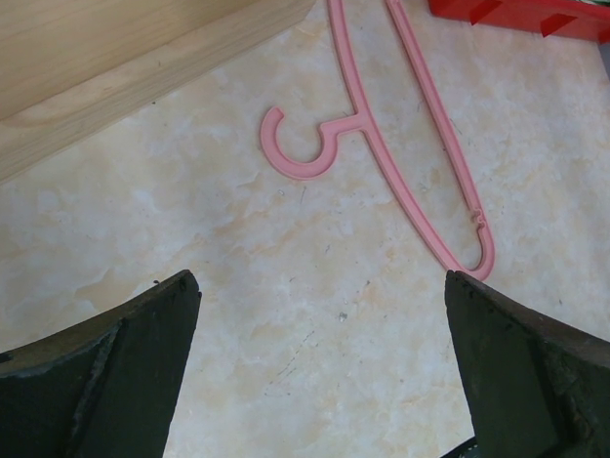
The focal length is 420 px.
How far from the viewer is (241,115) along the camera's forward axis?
0.39 m

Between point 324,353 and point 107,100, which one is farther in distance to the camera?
point 324,353

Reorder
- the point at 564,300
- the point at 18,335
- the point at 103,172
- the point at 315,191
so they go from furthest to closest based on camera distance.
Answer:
the point at 564,300
the point at 315,191
the point at 103,172
the point at 18,335

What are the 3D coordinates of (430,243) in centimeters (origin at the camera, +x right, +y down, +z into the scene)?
(13.5, 1.6, 44.8)

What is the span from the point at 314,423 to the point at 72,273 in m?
0.23

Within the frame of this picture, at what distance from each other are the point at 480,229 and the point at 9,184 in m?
0.45

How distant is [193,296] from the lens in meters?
0.15

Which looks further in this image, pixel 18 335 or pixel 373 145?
pixel 373 145

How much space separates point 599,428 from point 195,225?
324 millimetres

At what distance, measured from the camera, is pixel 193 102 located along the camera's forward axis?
373 millimetres

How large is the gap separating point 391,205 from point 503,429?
351 millimetres

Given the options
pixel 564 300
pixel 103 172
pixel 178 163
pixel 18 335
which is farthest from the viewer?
pixel 564 300

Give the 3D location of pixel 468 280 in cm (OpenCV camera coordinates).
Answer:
(5.1, 1.6, 12.8)

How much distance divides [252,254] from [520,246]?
0.34 m

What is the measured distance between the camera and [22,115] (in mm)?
271

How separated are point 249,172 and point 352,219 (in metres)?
0.11

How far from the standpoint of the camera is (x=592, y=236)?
572 mm

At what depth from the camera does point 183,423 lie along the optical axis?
0.33 meters

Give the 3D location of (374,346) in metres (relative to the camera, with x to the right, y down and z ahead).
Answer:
(0.067, 0.112, 0.403)

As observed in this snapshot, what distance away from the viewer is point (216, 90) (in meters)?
0.38

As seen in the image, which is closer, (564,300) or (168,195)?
(168,195)

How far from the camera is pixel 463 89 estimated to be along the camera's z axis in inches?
20.31

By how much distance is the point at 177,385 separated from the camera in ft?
0.43
